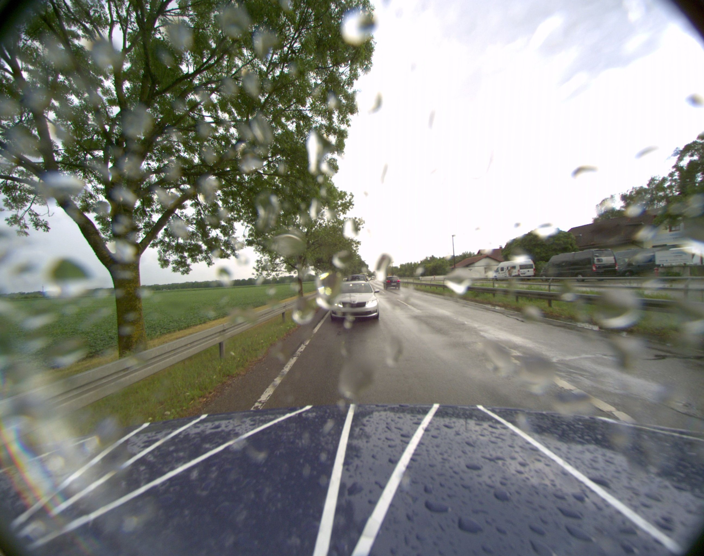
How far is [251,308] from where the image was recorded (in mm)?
26809

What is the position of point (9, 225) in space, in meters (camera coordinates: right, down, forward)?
(-11.48, -1.85, 8.26)

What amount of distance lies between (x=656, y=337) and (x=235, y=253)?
1344cm

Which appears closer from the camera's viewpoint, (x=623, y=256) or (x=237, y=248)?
(x=237, y=248)

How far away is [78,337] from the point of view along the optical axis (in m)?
14.1

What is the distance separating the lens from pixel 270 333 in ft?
24.5

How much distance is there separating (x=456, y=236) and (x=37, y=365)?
27678 millimetres

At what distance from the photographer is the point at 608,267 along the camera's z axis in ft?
69.2

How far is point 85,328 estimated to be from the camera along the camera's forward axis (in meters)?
17.3

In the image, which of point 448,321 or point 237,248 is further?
point 237,248

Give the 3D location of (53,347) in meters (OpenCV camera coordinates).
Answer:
(-14.20, 3.14, 11.71)

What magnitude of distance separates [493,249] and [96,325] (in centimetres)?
7008

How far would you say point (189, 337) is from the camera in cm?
1256

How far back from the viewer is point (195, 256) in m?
12.1

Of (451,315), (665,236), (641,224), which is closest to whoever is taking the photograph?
(451,315)

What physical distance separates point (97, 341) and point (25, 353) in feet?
7.31

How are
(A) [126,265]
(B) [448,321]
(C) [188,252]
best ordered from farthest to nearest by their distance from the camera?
(C) [188,252], (B) [448,321], (A) [126,265]

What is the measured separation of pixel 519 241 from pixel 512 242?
1.77 meters

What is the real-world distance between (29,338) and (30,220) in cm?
1286

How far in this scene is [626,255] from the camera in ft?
78.0

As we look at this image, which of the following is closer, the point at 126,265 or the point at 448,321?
the point at 126,265

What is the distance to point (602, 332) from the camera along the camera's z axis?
669 cm

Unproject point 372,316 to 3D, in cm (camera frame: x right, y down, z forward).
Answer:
(69, 127, 880)
